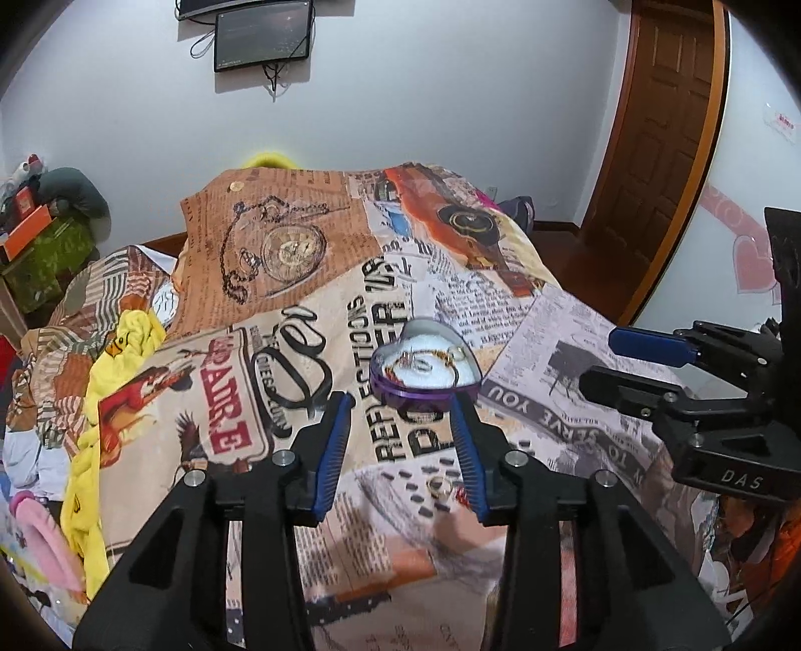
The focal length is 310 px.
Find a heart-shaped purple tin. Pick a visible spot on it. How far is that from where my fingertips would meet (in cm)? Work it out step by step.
Where the fingertips would meet: at (400, 402), depth ≈ 13.1 cm
Heart-shaped purple tin: at (446, 349), depth ≈ 30.0 cm
Forward = object depth − fingertip depth = 30.0 − 13.1 = 16.9 cm
Right of the fingertips ≈ 4.5 cm
Down from the fingertips ≈ -0.8 cm
Total distance = √(forward² + right² + down²) = √(16.9² + 4.5² + (-0.8)²) = 17.5 cm
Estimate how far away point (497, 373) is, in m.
0.31
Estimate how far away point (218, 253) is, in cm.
50.3
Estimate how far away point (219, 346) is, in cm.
36.3
